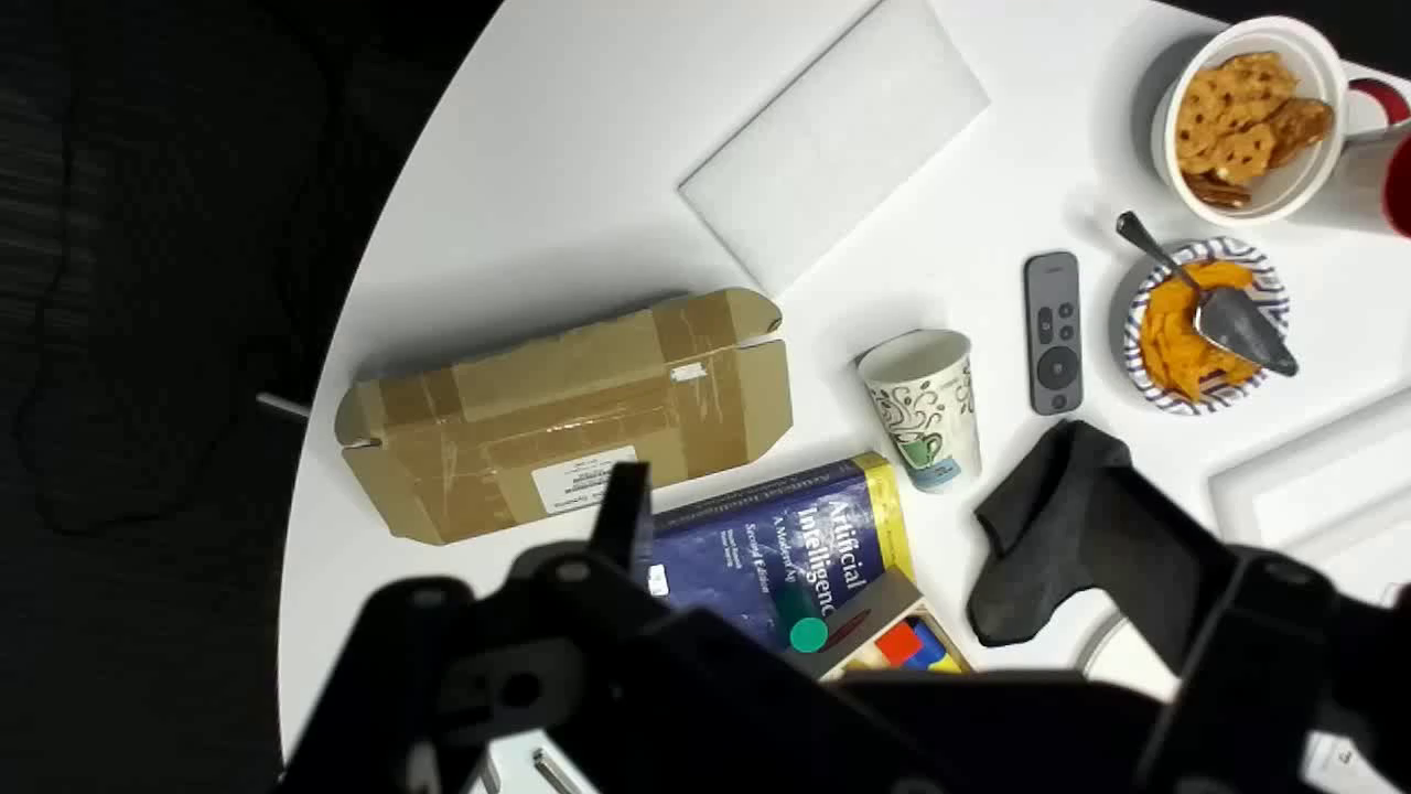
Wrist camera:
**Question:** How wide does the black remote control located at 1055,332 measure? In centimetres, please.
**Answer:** 4.7 cm

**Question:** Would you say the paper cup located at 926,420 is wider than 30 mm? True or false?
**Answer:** True

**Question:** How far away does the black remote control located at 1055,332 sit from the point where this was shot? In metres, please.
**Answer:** 0.690 m

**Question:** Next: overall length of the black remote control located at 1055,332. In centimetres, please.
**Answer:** 14.1 cm

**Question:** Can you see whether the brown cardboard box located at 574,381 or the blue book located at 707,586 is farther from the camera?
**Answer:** The blue book

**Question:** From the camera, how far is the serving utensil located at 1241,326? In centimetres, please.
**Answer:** 67.9 cm

